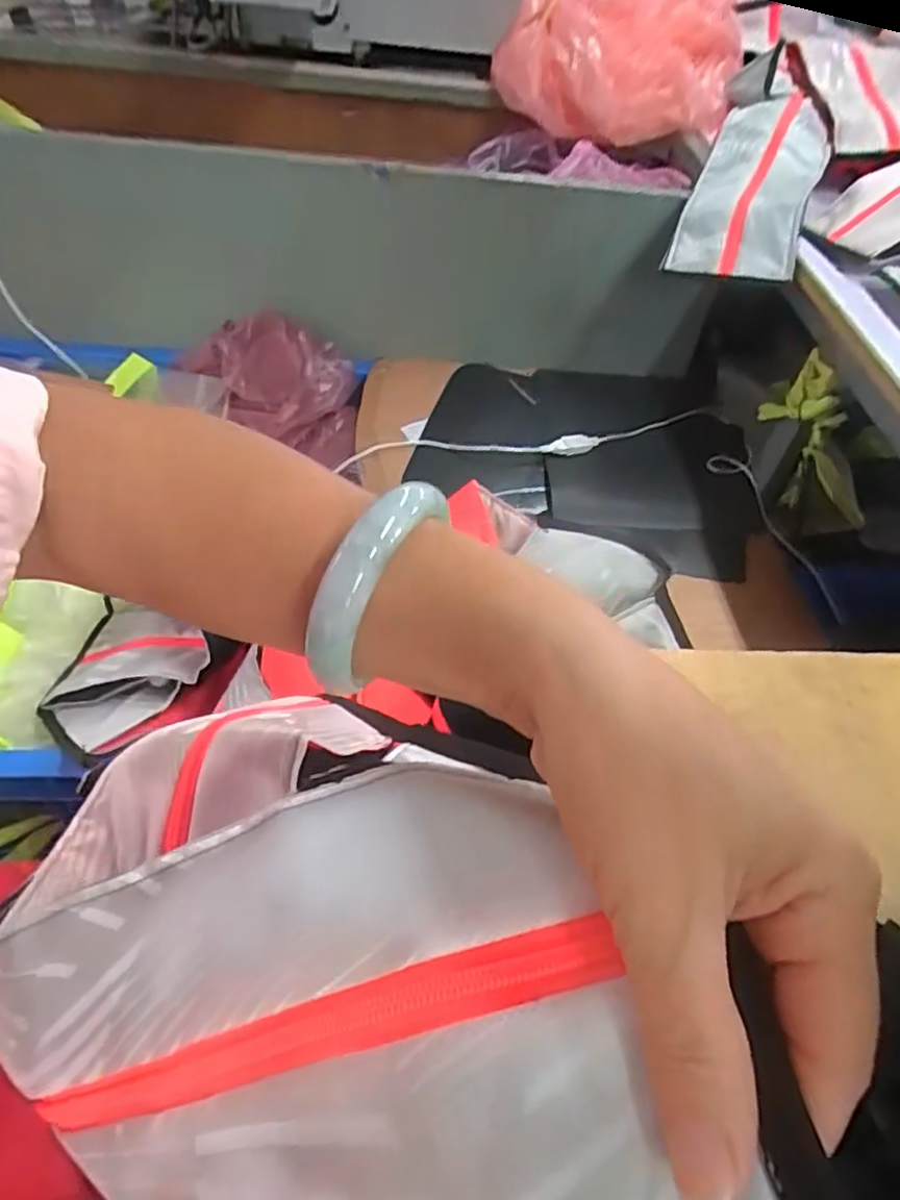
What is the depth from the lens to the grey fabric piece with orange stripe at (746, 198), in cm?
84.2
